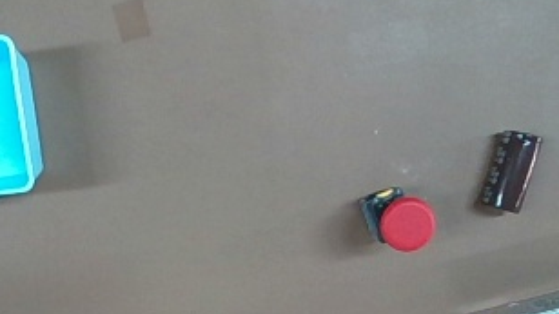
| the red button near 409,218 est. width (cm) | 4 |
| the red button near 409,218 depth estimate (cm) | 50 |
